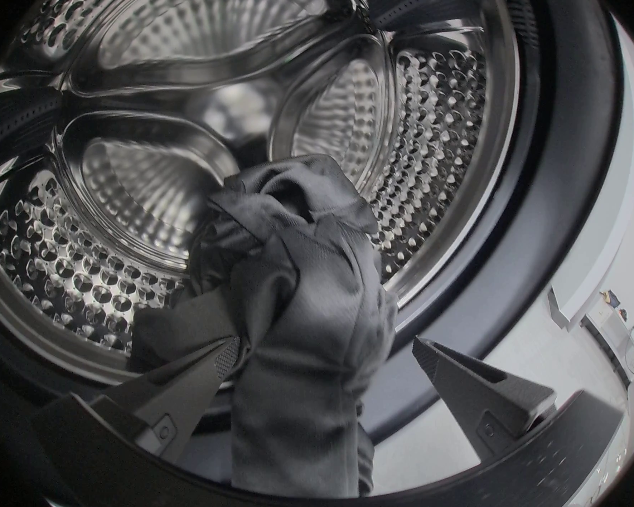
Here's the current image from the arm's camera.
[request] how far is point 290,91 from point 318,94 in real life
Give it in centimetres. Format: JSON
[reply] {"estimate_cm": 4.3}
[request] Find which of point 395,163 and point 279,153 lies farther from the camera. Format: JSON
[reply] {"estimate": "point 395,163"}
[request] please estimate depth for point 395,183
Give it in centimetres. Format: JSON
[reply] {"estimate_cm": 28.3}
[request] At what distance from the camera does point 385,231 appear? Give it in centimetres. Format: JSON
[reply] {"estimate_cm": 28.8}
[request] how far away is point 318,94 from the camera in this shot
Give it in centimetres. Format: JSON
[reply] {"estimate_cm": 19.2}
[request] Need depth of point 487,300 from the camera. Give it in centimetres. Format: JSON
[reply] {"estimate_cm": 10.3}
